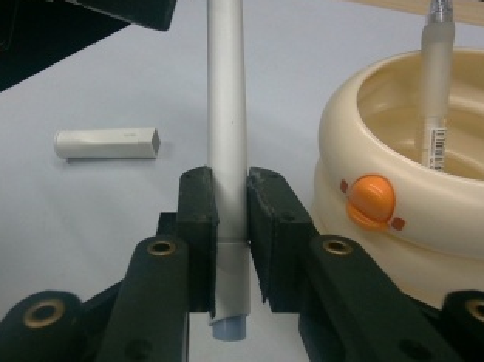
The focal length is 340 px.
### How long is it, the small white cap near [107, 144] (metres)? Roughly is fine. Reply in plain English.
At its longest, the small white cap near [107, 144] measures roughly 0.09 m.

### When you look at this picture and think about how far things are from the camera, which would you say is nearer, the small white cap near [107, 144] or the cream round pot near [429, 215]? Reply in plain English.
Comparing the small white cap near [107, 144] and the cream round pot near [429, 215], the smaller distance from the camera belongs to the cream round pot.

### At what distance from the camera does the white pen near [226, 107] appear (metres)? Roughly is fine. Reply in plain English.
Relative to the camera, the white pen near [226, 107] sits at a depth of 0.09 m.

